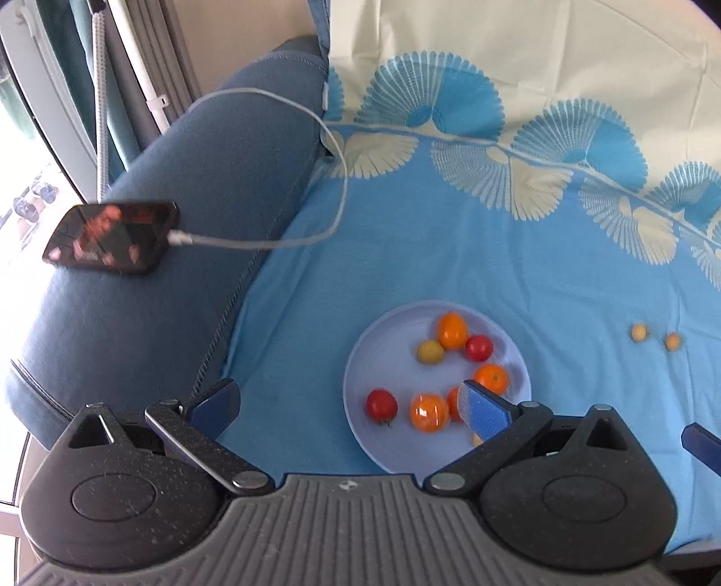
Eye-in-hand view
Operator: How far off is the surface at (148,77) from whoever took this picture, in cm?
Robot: Roughly 48.3 cm.
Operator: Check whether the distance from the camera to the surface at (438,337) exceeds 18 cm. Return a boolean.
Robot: True
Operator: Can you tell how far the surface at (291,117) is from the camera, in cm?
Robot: It's roughly 42.3 cm from the lens.
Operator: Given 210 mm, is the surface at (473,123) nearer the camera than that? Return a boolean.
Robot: False
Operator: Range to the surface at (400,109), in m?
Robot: About 0.513 m from the camera.
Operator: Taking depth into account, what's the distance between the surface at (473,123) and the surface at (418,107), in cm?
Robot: They're about 10.0 cm apart.
